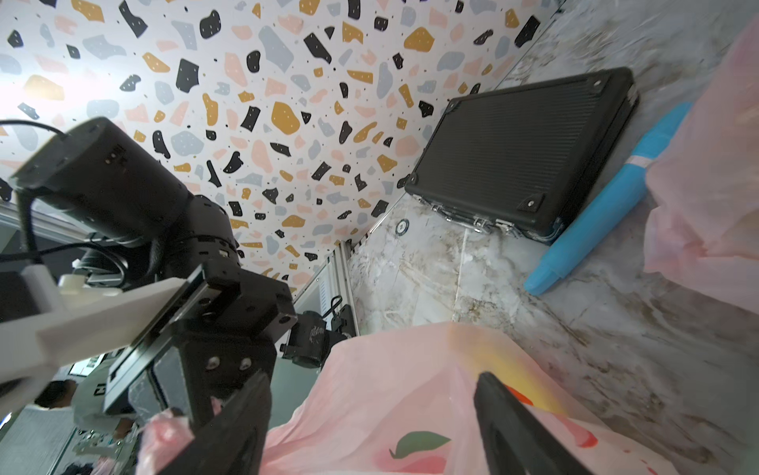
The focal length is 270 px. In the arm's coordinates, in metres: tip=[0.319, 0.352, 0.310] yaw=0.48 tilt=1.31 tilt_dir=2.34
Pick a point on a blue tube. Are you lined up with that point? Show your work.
Blue tube: pixel (625, 190)
Going straight down, the gripper lands at: (603, 450)
Offset right in the picture ≈ 0.126 m
Offset up in the picture ≈ 0.198 m
Picture right, in the arm's axes = (cos(yaw), sin(yaw)) = (cos(0.48), sin(0.48)) = (0.887, 0.462)
Picture up, in the arm's axes = (-sin(yaw), cos(yaw)) = (-0.462, 0.887)
Move = offset right × picture right + offset up × picture up = 0.126 × (0.887, 0.462) + 0.198 × (-0.462, 0.887) = (0.020, 0.234) m
Target = tip + move = (0.319, 0.352) + (0.020, 0.234) = (0.339, 0.586) m
Distance to move = √(0.020² + 0.234²) = 0.235 m
Lined up (within 0.02 m)? 0.235 ≥ 0.02, so no
